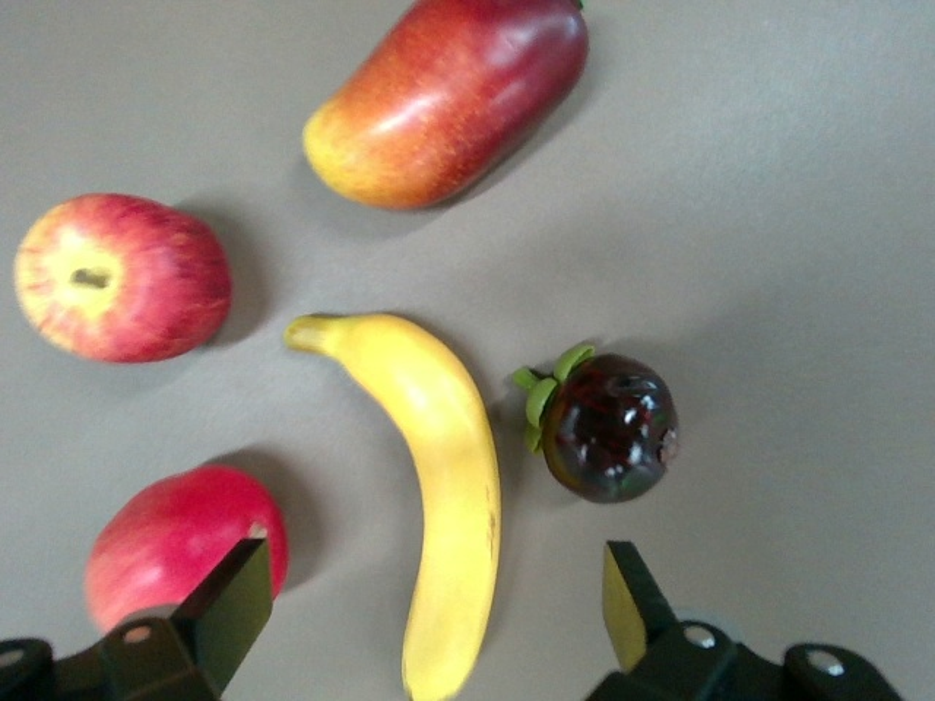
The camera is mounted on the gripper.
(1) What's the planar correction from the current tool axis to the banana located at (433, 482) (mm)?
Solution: left 6 mm and up 2 mm
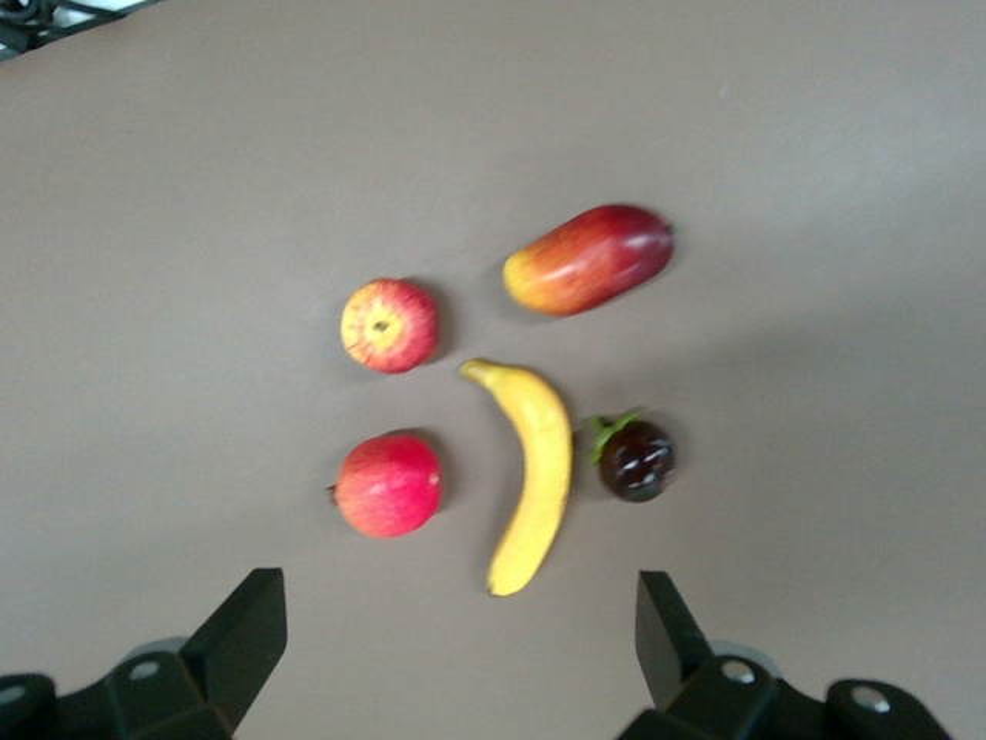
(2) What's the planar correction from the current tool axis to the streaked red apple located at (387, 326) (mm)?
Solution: left 68 mm and up 75 mm
